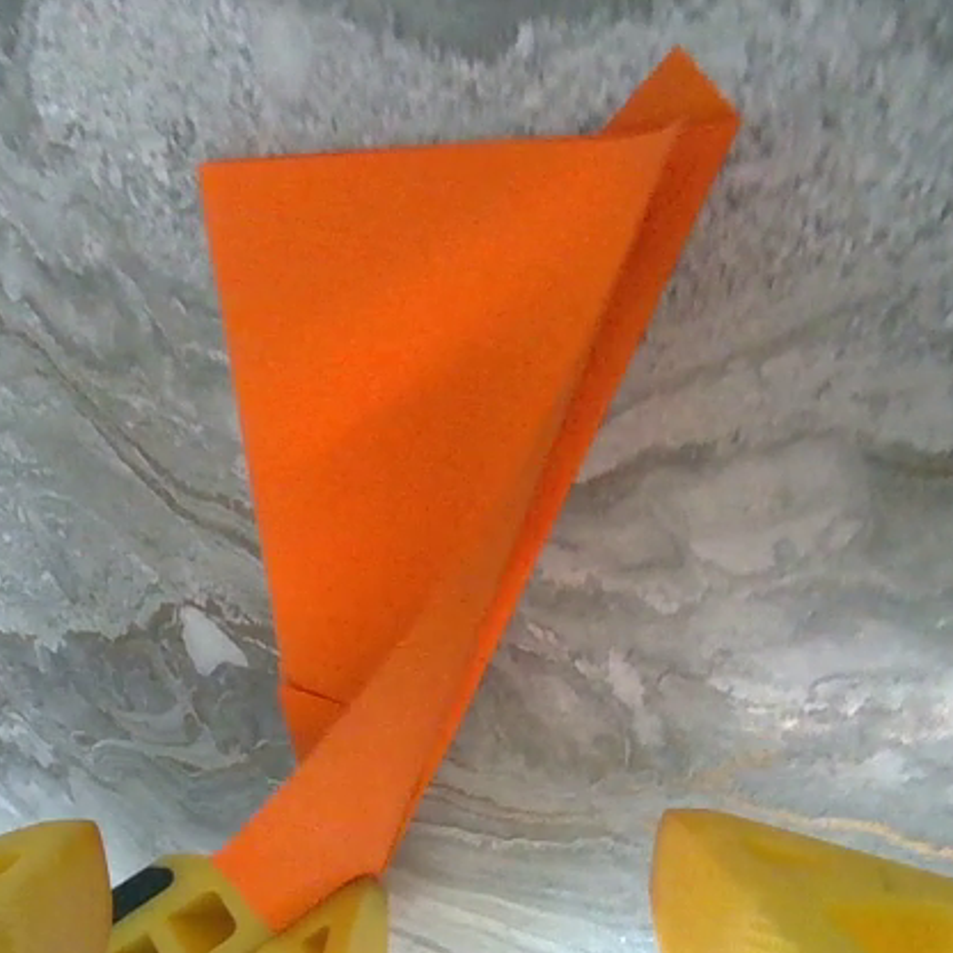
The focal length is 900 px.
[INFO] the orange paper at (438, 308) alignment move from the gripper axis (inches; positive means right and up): (0.3, 1.8)
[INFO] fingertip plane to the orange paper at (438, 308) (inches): 2.3
